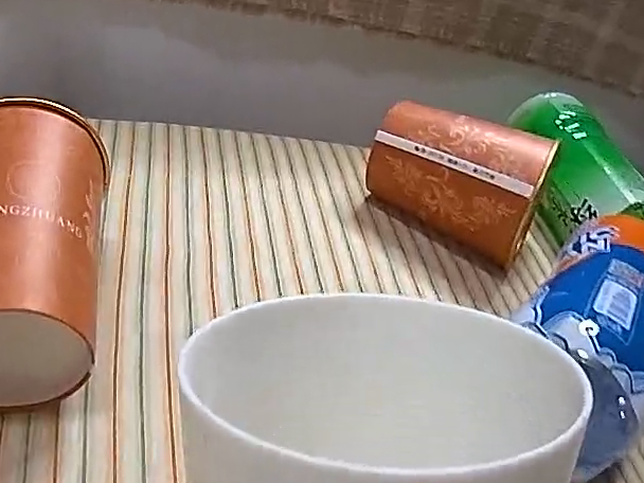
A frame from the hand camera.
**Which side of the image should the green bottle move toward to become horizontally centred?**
Left

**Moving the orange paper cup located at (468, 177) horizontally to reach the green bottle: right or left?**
Right

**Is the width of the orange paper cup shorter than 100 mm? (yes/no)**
Yes

